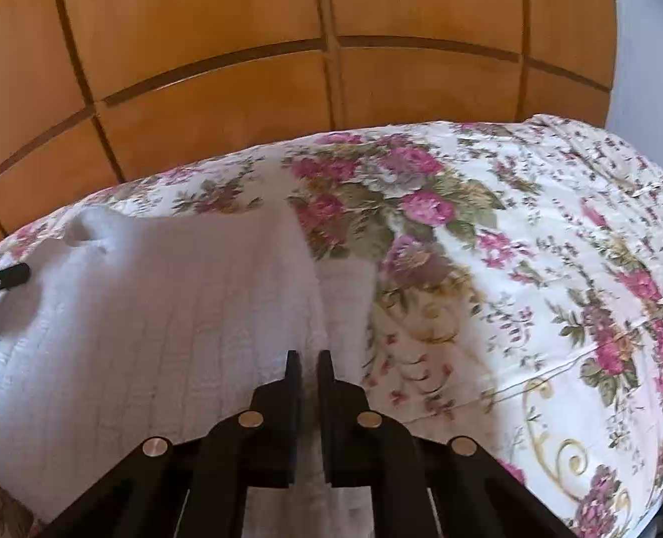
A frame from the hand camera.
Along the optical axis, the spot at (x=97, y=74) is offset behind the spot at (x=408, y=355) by 12 centimeters.
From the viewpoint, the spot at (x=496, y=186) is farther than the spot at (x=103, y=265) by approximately 11 centimeters.
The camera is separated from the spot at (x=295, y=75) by 40 centimeters.
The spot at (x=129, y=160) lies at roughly 42 centimeters from the camera.
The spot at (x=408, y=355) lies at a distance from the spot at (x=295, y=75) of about 42 centimeters.
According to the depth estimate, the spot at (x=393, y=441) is 7 centimeters from the camera.
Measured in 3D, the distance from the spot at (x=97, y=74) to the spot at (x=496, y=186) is 59 centimeters.
